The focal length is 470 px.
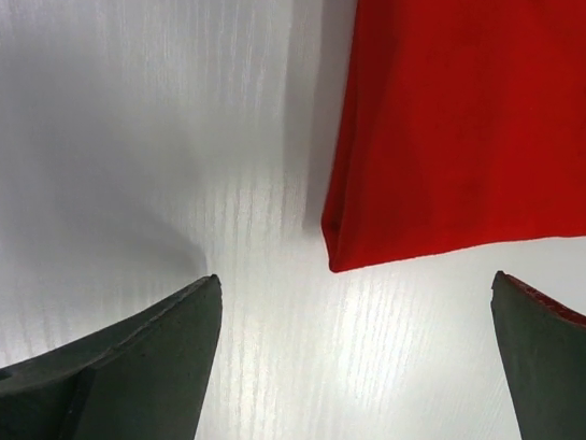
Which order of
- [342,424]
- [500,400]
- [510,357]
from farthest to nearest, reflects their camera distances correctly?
[500,400], [342,424], [510,357]

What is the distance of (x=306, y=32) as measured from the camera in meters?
0.132

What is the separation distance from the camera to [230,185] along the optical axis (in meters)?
0.146

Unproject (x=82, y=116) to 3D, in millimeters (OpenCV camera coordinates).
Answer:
(-51, -25, 123)

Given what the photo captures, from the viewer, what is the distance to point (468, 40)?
5.42 inches

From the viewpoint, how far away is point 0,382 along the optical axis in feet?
0.250

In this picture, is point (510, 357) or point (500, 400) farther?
point (500, 400)

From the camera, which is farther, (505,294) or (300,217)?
(300,217)

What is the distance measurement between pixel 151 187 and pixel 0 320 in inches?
2.19

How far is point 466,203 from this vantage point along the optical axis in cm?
16.9

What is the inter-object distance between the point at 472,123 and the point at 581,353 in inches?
3.69

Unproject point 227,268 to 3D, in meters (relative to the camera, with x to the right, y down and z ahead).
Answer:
(-0.021, 0.016, 0.161)

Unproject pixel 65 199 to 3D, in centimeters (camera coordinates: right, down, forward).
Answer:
(-5.9, -0.5, 13.2)

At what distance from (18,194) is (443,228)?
0.132m

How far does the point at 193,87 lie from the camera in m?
0.129

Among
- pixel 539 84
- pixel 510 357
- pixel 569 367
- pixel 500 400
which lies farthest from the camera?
pixel 500 400

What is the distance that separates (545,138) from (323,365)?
13.3 centimetres

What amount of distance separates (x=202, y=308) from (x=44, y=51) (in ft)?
0.236

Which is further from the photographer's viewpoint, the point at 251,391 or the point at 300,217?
the point at 251,391

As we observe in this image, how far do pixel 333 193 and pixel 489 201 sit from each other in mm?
64

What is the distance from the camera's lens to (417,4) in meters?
0.128

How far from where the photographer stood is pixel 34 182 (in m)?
0.127

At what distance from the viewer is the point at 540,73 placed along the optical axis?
154mm
